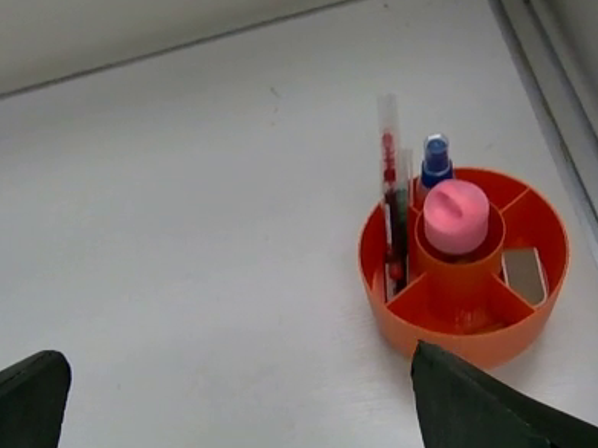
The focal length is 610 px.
Please verify whether the lens is less than 67cm from the orange cup at (464, 341).

Yes

What's the distance from my viewpoint to pixel (297, 242), in centimetres? A rough figure will do.

60cm

Between pixel (387, 376) and pixel (279, 262), how much farther out is the latter, in centimetres? A rough figure will do.

8cm

Which is further off, pixel (240, 187) or pixel (196, 64)?

Pixel (196, 64)

Please tell me the depth of pixel (481, 153) as seen from the camera. In centimetres, please. A rough figure will do.

62cm

What's the spatial distance between the orange cup at (464, 341) and pixel (240, 187), in centimetres? A rough figure will do.

32cm

How far are pixel (196, 64) and pixel (279, 262) from each other, in centimetres? A rough figure will do.

32cm

For this image, determine the depth of pixel (533, 146). In centimetres, please. A rough figure will do.

61cm

